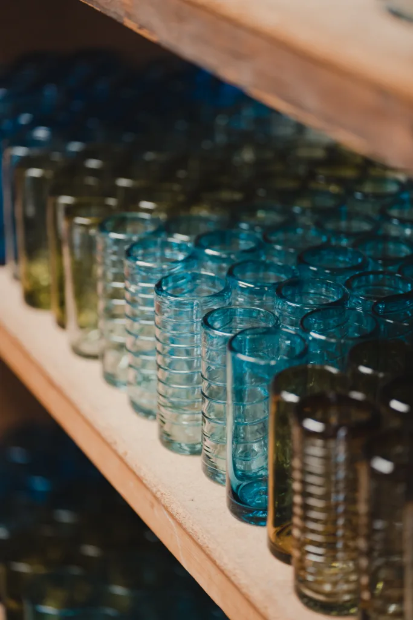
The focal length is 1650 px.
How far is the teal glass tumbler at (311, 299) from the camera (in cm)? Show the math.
Endpoints: (275, 298), (348, 298)
Actual span ≈ 5.9 cm
Span in the image = 348 − 275 = 73 px
Depth = focal length × actual span / span in the image = 1650 × 5.9 / 73 = 133.4 cm
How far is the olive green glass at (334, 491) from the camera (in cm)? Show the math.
Endpoints: (341, 393), (314, 611)
Actual span ≈ 15.8 cm
Span in the image = √((341 − 314)² + (611 − 393)²) = 220 px
Depth = focal length × actual span / span in the image = 1650 × 15.8 / 220 = 118.5 cm
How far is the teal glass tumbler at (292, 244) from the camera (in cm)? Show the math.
Endpoints: (262, 238), (327, 238)
Actual span ≈ 5.8 cm
Span in the image = 327 − 262 = 65 px
Depth = focal length × actual span / span in the image = 1650 × 5.8 / 65 = 147.2 cm
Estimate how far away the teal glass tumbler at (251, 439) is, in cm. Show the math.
Endpoints: (280, 328), (234, 516)
Actual span ≈ 15.2 cm
Span in the image = √((280 − 234)² + (516 − 328)²) = 194 px
Depth = focal length × actual span / span in the image = 1650 × 15.2 / 194 = 129.3 cm
